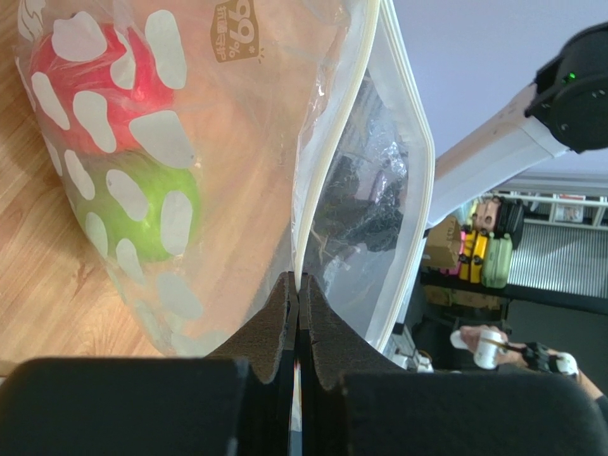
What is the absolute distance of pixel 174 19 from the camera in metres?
0.172

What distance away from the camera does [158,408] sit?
0.031 metres

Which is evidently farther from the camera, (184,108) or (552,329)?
(552,329)

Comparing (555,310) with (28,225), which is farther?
(555,310)

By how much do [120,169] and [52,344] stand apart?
0.157m

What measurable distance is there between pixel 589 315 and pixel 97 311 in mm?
4731

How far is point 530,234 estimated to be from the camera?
4.340 m

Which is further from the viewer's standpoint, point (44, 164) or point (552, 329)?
point (552, 329)

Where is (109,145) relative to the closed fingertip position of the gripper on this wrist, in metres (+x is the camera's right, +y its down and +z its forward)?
(-0.095, -0.061, 0.055)

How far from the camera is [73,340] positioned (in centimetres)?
29.5

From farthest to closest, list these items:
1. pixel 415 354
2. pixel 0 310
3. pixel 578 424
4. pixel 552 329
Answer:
pixel 552 329
pixel 415 354
pixel 0 310
pixel 578 424

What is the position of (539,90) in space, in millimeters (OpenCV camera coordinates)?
(204, -119, 356)

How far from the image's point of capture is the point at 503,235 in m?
4.151

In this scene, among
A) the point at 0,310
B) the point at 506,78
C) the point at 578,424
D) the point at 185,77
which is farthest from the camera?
the point at 506,78

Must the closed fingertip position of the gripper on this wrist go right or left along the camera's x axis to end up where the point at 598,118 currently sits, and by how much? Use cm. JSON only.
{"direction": "right", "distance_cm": 23.0}

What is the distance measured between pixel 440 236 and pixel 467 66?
3.276 metres

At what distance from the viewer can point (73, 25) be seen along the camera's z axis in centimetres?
19.5

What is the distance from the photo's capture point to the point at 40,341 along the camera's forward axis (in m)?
0.275

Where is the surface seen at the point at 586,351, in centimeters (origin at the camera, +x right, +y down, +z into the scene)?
(268.1, 117.4, 386.9)

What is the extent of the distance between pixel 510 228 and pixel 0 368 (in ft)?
14.899

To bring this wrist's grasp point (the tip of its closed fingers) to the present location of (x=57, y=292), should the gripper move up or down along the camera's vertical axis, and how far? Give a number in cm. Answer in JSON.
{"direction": "down", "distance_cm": 2.5}

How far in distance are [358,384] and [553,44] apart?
75.6cm

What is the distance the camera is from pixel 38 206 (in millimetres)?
265

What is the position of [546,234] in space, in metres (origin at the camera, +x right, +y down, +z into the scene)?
(2.533, 0.062, 4.280)

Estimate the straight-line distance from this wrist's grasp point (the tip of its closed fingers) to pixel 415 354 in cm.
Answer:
106.4

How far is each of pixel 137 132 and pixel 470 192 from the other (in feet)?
1.152

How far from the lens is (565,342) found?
3.956 m
